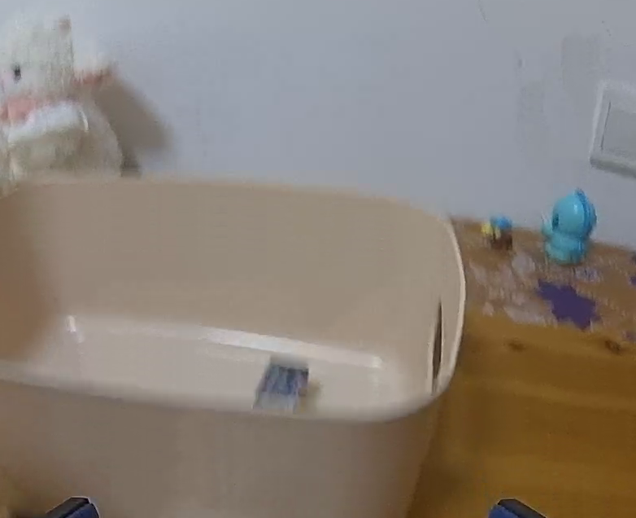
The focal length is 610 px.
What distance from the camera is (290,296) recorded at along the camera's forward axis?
404 millimetres

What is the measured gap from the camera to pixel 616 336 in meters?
0.466

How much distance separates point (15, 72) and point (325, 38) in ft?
1.049

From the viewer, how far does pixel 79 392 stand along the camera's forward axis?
0.198 meters

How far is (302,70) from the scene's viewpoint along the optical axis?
0.623m

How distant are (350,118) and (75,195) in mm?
330

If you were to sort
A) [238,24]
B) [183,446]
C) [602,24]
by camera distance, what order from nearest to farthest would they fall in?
[183,446], [602,24], [238,24]

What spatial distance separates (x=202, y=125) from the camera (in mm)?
667

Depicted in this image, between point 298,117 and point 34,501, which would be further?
point 298,117

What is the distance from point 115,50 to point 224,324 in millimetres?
399

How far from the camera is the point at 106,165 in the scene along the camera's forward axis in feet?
2.079

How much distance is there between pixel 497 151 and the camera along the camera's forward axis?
0.623 metres

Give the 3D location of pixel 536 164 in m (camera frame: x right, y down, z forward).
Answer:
(0.233, -0.107, 0.620)

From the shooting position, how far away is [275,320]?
413 mm

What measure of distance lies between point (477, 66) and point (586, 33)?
122mm

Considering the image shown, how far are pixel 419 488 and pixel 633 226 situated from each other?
46.4 centimetres

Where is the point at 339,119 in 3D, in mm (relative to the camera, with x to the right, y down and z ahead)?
(23, -150, 640)

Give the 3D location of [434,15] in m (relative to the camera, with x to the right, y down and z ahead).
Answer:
(0.116, -0.250, 0.574)

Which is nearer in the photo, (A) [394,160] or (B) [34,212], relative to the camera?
(B) [34,212]

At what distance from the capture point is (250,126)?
0.661 meters

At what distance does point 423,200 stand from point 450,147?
69 mm

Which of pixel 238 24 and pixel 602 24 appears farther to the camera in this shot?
pixel 238 24

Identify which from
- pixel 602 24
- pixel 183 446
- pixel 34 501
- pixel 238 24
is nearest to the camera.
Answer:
pixel 183 446
